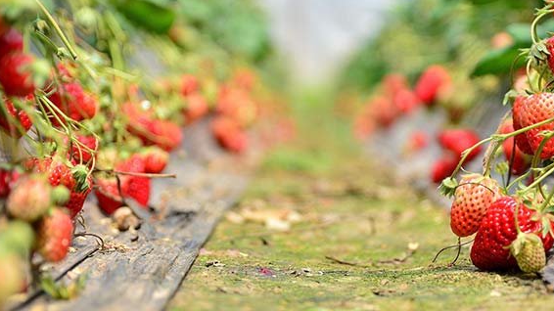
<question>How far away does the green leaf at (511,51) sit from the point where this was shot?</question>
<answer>around 66.5 centimeters</answer>
